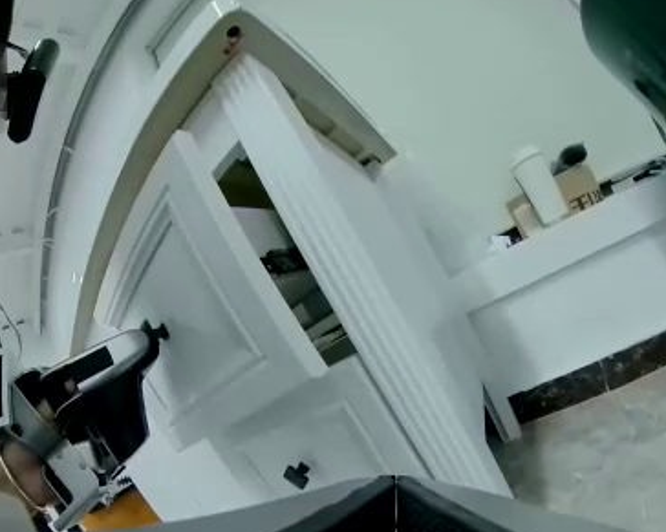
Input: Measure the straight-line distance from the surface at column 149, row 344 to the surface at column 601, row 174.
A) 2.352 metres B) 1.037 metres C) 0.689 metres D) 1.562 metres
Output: B)
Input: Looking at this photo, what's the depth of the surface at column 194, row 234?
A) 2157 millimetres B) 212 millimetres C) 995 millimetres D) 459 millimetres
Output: B)
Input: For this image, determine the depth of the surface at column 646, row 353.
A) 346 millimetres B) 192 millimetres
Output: A)
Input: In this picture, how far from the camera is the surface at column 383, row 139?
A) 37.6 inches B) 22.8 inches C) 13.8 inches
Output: B)
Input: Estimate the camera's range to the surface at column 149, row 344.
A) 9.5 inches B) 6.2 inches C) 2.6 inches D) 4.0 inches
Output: A)
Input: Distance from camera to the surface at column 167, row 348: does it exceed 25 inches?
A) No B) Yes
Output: A)
